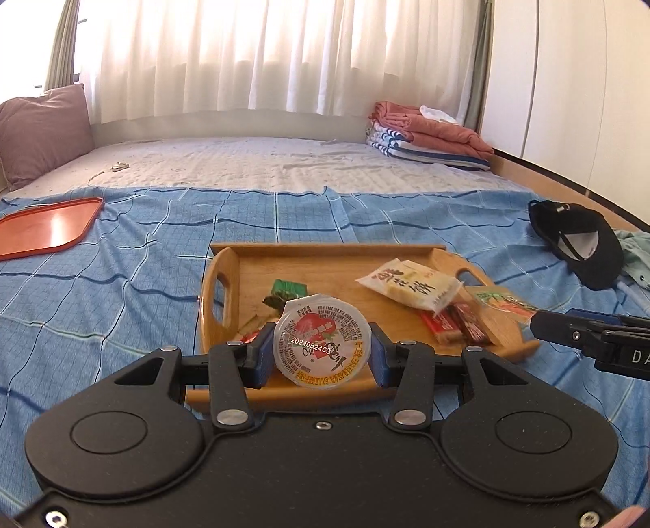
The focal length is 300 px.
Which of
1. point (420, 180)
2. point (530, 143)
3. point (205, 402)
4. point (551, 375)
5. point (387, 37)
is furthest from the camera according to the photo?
point (387, 37)

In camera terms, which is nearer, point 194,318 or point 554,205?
point 194,318

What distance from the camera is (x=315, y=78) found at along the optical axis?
1352mm

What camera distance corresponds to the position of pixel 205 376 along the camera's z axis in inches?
3.62

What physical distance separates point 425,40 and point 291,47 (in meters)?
0.778

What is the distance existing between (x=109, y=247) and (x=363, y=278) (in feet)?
1.269

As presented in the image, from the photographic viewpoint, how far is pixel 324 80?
4.422 ft

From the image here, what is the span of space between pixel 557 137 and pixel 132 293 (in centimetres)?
148.3

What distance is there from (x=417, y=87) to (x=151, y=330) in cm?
178.1

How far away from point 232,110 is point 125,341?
1410 millimetres

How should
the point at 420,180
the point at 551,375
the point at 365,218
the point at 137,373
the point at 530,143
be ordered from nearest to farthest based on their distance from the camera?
the point at 137,373, the point at 551,375, the point at 365,218, the point at 420,180, the point at 530,143

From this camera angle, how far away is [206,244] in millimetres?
449

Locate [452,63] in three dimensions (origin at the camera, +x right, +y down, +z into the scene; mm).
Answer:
(762, -1152, 1426)

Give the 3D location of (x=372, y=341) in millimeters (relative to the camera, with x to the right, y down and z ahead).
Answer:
(21, 38, 130)

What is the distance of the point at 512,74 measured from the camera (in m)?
1.096

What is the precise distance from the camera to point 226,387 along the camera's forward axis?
0.073 meters

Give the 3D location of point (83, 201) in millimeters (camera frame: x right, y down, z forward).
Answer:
(-583, -132, 553)

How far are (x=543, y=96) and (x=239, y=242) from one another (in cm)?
139.5

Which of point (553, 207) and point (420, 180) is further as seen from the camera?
point (420, 180)

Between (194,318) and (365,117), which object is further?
(365,117)

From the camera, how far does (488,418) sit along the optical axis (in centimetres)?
5.4

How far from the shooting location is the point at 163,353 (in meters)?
0.087

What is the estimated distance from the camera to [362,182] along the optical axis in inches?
35.07
